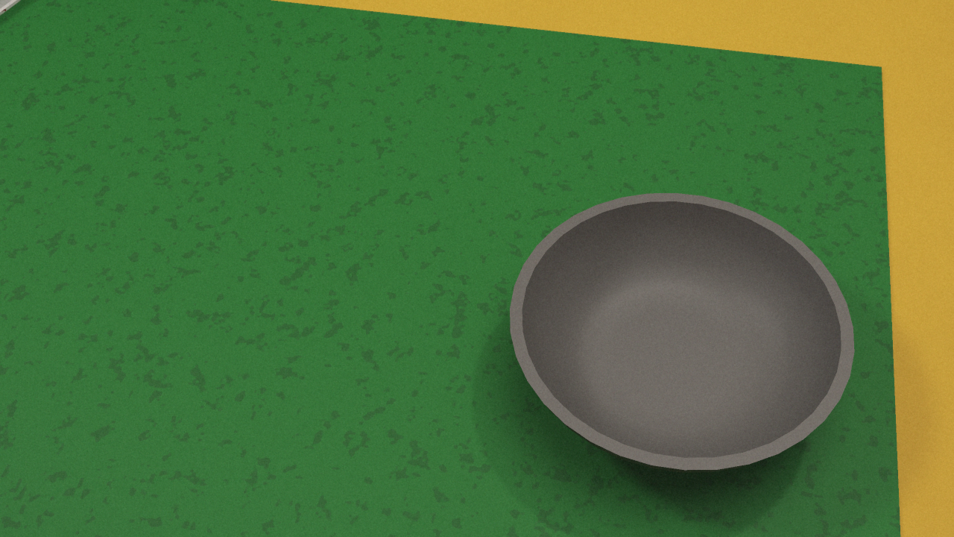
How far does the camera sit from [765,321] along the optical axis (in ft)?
0.906

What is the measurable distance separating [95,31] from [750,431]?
25.5 cm

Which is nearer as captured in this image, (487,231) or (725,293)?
(725,293)

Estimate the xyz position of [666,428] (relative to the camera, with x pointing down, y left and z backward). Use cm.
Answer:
(3.9, -4.6, -26.0)

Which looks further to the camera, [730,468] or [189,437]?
[189,437]

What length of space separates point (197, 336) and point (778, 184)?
0.559 ft

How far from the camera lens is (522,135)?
331 mm

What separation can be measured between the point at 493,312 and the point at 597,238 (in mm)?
34

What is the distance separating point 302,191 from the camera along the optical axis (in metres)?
0.318

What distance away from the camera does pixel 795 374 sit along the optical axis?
0.862 feet

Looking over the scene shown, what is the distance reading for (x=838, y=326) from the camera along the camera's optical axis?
0.256 meters

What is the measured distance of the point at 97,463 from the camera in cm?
26.3

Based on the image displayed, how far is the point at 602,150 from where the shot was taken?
326 millimetres

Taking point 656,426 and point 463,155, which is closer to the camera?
point 656,426

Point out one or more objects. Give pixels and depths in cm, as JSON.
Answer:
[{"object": "bowl", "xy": [681, 332], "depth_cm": 27.8}]

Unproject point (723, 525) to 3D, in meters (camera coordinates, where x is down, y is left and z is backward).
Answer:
(0.059, -0.057, -0.249)

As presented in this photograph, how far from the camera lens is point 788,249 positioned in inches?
10.74

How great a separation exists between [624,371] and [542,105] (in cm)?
10.4
